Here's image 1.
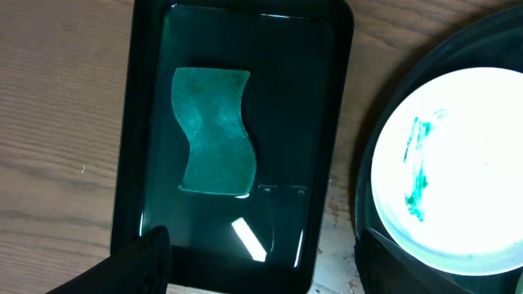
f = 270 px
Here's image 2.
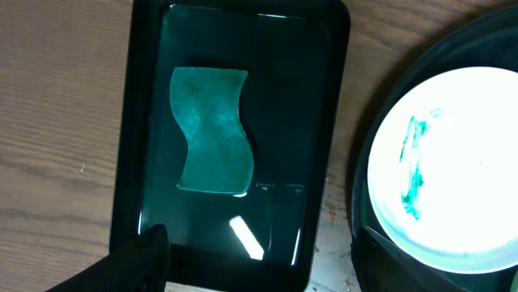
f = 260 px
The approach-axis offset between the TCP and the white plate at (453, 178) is 14.4 centimetres.
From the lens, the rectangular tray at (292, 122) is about 26.5 centimetres away.
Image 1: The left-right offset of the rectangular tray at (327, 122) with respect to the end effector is 6.3 centimetres right.
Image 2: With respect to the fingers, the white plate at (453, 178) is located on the right.
